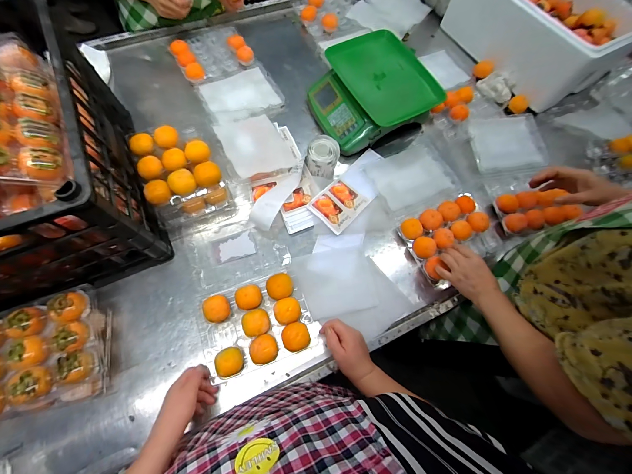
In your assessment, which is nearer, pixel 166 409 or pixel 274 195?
pixel 166 409

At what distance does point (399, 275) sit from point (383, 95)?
0.461 meters

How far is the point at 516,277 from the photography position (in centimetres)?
54.4

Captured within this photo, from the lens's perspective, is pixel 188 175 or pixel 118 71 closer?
pixel 188 175

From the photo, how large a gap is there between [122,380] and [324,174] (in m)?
0.622

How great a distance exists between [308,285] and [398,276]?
219mm

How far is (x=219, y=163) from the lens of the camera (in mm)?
672

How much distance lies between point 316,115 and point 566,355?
727mm

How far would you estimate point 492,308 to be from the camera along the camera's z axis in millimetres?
506

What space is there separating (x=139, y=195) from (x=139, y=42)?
0.617m

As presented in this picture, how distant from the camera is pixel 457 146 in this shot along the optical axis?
796 millimetres

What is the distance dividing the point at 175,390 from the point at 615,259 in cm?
68.8

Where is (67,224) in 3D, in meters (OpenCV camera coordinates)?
(-0.385, -0.019, 0.424)

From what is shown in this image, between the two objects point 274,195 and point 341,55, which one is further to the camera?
point 341,55

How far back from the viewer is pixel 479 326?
1.973 ft

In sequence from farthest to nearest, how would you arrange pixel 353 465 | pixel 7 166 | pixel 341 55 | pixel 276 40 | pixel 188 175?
pixel 276 40
pixel 341 55
pixel 188 175
pixel 7 166
pixel 353 465

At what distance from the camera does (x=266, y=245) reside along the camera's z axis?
2.167 feet

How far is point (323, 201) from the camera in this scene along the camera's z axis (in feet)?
2.250

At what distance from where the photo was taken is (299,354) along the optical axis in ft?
1.892

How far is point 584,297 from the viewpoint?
0.403 metres

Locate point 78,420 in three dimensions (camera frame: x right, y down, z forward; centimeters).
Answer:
(-43.4, 33.6, 50.1)

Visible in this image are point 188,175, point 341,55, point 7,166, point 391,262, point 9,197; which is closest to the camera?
point 7,166

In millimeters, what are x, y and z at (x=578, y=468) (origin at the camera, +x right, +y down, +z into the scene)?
(936, 828, 982)
